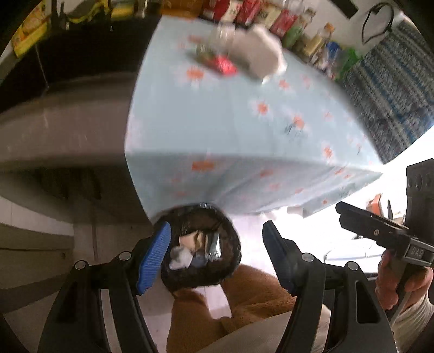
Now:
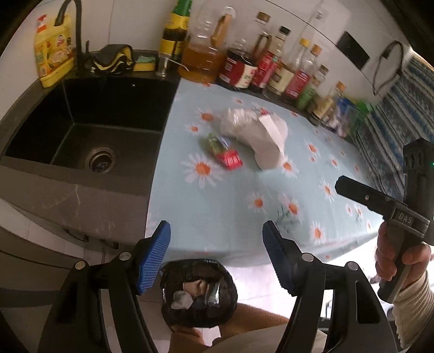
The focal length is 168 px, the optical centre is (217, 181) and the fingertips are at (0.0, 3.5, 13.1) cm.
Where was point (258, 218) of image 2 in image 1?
[265, 125]
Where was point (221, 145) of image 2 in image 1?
[214, 52]
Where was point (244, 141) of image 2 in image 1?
[238, 53]
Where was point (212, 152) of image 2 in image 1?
[203, 60]
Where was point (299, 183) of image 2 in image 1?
[299, 102]
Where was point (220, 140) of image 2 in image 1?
[212, 49]
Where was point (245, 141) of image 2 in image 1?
[239, 52]
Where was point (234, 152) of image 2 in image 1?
[228, 59]
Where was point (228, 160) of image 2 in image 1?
[223, 64]
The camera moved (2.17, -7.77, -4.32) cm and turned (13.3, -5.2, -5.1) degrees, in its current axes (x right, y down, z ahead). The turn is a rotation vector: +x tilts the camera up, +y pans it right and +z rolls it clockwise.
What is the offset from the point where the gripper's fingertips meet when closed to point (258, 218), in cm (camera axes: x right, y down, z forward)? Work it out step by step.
Match in image 1: (265, 125)
Lens distortion: too large to triangulate
Depth by eye ≈ 25.0 cm
Right of the camera ≈ 6.4 cm
Down from the camera ≈ 5.8 cm
From the fingertips = (right, down, depth) - fingertips = (6.4, 5.8, 25.0) - (0.0, 3.5, 13.1) = (6.4, 2.3, 11.9) cm
Between the fingers? no
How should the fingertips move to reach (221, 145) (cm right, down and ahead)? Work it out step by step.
Match in image 1: (214, 52)
Lens distortion: too large to triangulate
Depth by eye ≈ 27.3 cm
Right of the camera = (x - centre x) × depth / focal length = (221 - 217) × 27.3 / 168 = 0.7 cm
Down from the camera = (y - centre y) × depth / focal length = (145 - 181) × 27.3 / 168 = -5.9 cm
From the fingertips = (right, down, depth) - fingertips = (0.7, -5.9, 27.3) - (0.0, 3.5, 13.1) = (0.7, -9.4, 14.2) cm
Between the fingers? no
